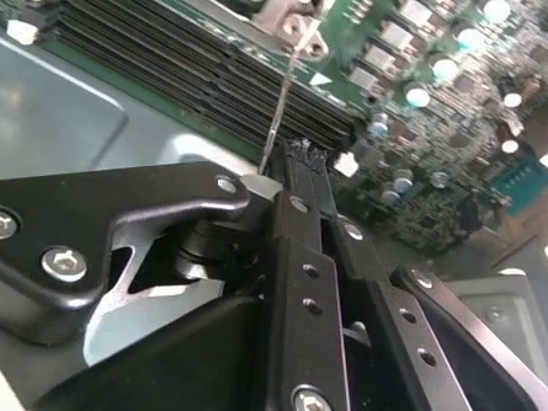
(1) How do the spot at 197,310 and the spot at 246,7 compare, which is closer to the camera?
Solution: It's the spot at 197,310.
(2) which is nearer, the spot at 91,219 or the spot at 69,148
Solution: The spot at 91,219, it seems.
(3) What distance is the spot at 399,406 from the camera at?
Solution: I'd estimate 3.0 inches.
(4) I want to know how far the spot at 400,218 is from the camera.
Solution: 9.7 inches from the camera.
(5) Given 5 inches, is the spot at 384,358 nearer the camera than that?
Solution: yep
